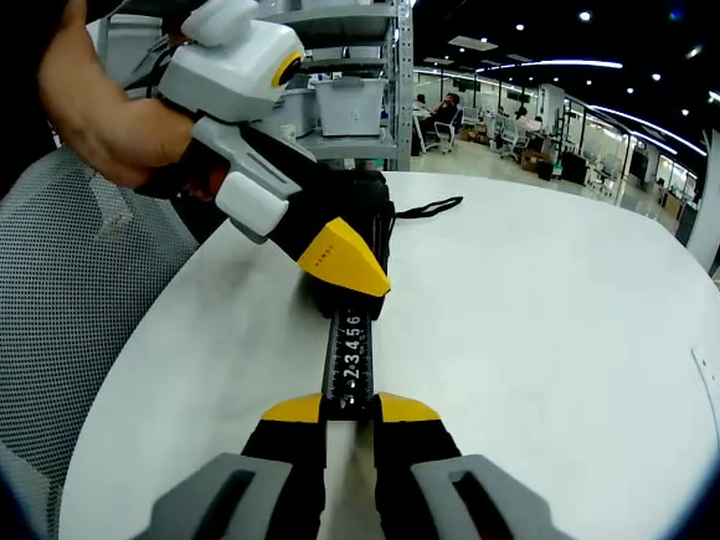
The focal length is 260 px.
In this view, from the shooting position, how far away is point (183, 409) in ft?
0.366

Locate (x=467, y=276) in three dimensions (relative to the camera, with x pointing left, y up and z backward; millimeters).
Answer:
(-91, -5, -209)

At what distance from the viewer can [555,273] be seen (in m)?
0.210

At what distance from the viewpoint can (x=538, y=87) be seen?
13.084 feet

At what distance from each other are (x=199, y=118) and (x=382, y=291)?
0.138m

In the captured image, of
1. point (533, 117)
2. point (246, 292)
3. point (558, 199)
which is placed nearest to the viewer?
point (246, 292)

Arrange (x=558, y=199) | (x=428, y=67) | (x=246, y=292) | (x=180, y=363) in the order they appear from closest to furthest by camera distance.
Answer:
(x=180, y=363) → (x=246, y=292) → (x=558, y=199) → (x=428, y=67)

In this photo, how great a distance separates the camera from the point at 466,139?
4.820m

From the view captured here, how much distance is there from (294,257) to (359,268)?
0.111 ft

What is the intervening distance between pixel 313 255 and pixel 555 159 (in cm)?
500.1

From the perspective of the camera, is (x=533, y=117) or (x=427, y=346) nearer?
(x=427, y=346)

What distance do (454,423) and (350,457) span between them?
55 mm

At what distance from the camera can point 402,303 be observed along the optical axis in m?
0.185

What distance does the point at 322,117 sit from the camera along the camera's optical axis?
3.115 ft

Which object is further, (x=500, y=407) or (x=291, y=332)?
(x=291, y=332)

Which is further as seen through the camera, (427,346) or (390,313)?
(390,313)

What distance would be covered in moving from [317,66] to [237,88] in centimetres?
211.7

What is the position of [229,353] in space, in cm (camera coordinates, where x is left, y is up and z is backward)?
(8.4, -5.3, -14.8)

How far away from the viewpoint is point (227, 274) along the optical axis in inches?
8.44

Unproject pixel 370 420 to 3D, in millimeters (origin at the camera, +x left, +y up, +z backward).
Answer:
(-6, -74, -115)

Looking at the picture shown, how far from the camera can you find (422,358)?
0.147m

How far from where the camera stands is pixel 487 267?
219 mm

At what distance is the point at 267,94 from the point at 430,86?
638.7 cm
